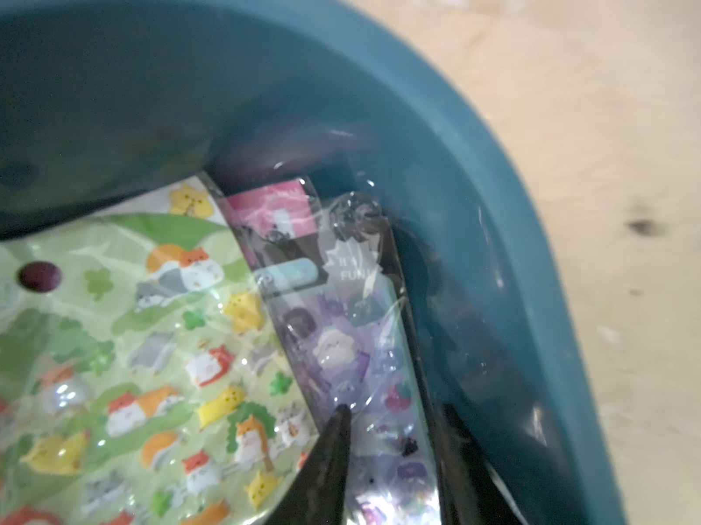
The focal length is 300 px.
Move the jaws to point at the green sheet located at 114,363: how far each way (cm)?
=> Left 8.3 cm; up 2.3 cm.
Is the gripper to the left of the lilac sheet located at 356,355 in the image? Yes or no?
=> No.
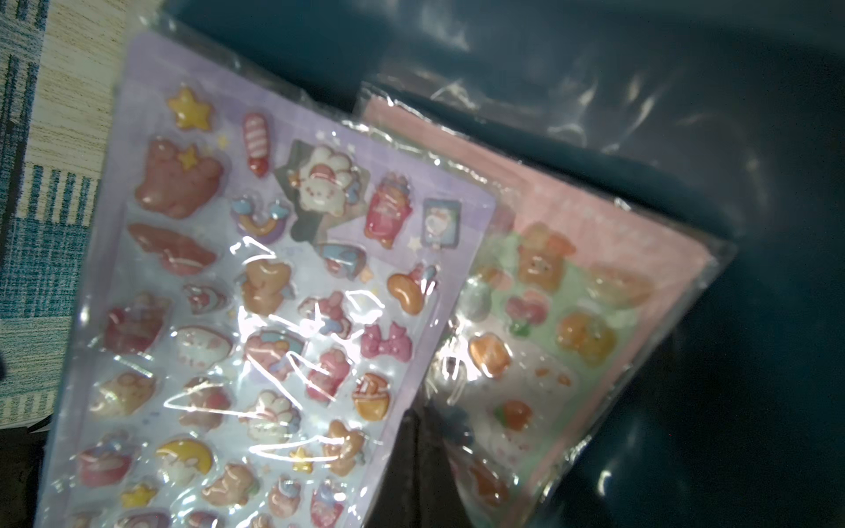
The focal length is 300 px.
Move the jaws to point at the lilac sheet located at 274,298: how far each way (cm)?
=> Left 4.5 cm; up 3.7 cm.
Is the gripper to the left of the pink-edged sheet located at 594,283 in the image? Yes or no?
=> Yes.
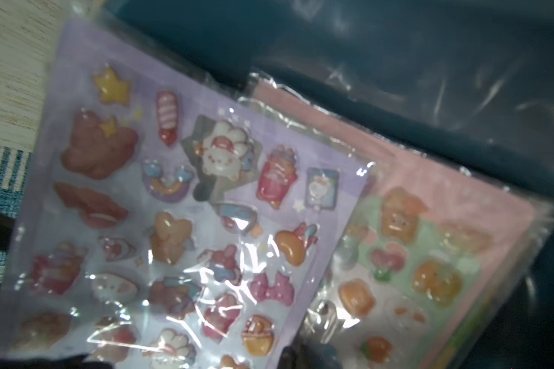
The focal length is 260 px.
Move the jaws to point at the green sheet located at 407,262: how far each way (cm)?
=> Right 3.5 cm; up 4.1 cm.
